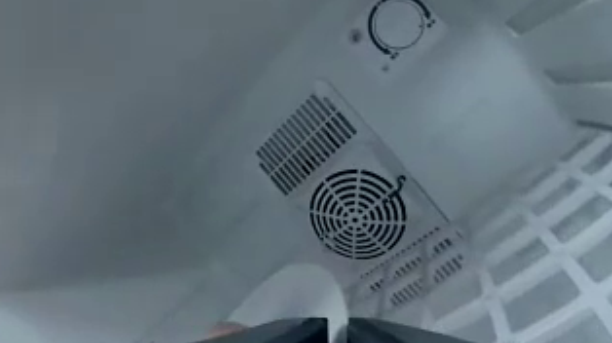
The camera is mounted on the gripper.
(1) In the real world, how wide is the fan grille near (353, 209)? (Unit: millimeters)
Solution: I'd estimate 84 millimeters.
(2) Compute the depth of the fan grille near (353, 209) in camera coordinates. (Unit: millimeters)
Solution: Depth: 245 millimeters.
